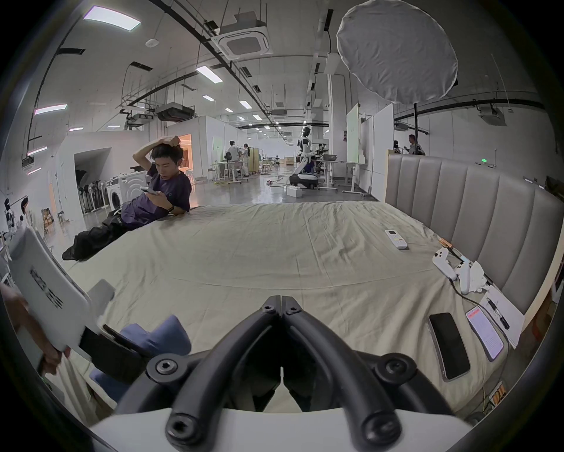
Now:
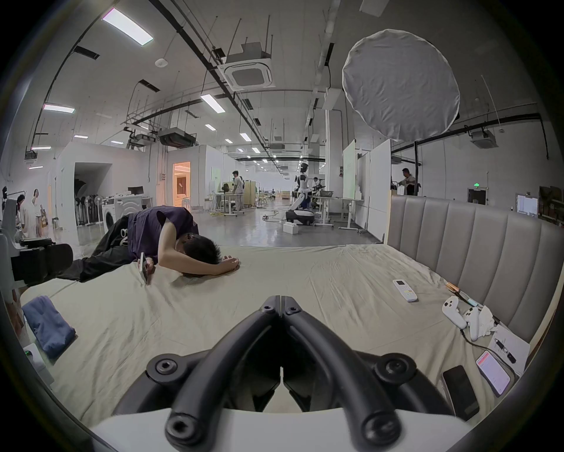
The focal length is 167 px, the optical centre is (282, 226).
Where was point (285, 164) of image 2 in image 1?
[288, 130]
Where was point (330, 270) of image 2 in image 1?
[326, 220]
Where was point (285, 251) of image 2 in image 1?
[284, 205]
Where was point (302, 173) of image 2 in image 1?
[305, 137]
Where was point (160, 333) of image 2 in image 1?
[168, 275]
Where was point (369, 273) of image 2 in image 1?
[363, 223]
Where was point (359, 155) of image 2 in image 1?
[362, 120]
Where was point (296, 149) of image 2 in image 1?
[299, 114]
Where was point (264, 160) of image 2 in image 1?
[267, 126]
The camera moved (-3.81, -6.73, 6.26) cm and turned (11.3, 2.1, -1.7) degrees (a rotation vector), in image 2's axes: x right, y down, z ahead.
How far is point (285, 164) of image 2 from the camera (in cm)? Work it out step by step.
In image 1: (288, 130)
Lens distortion: too large to triangulate
Depth by eye ≈ 629.9 cm
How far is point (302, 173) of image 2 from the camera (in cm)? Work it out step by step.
In image 1: (305, 137)
Lens distortion: too large to triangulate
Depth by eye ≈ 402.0 cm
